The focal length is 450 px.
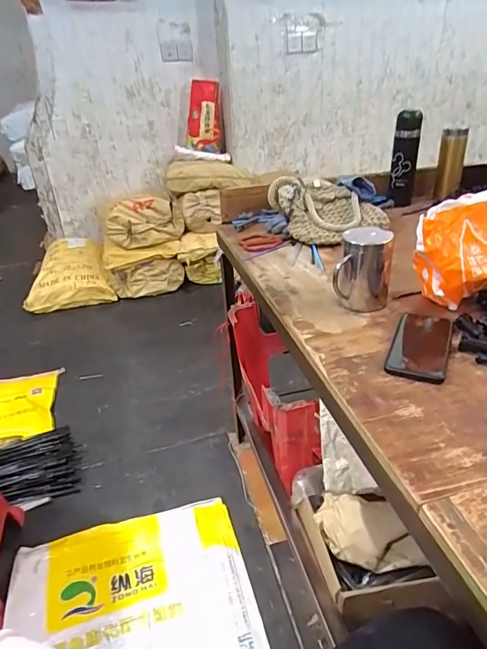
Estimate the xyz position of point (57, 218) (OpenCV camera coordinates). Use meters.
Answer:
(-1.078, -0.614, 2.598)

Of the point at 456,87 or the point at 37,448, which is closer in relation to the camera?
the point at 37,448

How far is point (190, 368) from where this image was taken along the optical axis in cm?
185.1

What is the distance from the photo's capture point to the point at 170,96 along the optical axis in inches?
97.58

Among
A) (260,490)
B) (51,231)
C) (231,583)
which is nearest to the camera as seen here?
(231,583)

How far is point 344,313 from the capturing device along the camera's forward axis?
73.3cm

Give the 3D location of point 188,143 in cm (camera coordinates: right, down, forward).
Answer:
(-31.0, -102.2, 253.0)

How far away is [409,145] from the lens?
109.9 centimetres

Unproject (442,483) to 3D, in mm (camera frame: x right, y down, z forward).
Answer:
(193, 155, 434)

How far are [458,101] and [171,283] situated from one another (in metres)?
1.850

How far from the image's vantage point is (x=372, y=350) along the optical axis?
2.069 ft

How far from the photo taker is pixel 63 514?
4.145ft

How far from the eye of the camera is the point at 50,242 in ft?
8.631

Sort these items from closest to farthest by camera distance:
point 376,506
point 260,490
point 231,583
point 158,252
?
point 376,506, point 231,583, point 260,490, point 158,252

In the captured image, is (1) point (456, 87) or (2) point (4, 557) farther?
(1) point (456, 87)

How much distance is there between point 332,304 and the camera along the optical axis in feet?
2.458

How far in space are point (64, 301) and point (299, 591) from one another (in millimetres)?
1773

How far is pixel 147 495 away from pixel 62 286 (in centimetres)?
138.6

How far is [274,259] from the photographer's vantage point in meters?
0.929

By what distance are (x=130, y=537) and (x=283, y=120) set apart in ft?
7.143

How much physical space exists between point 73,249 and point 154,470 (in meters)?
1.545

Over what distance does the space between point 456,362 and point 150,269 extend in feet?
6.275
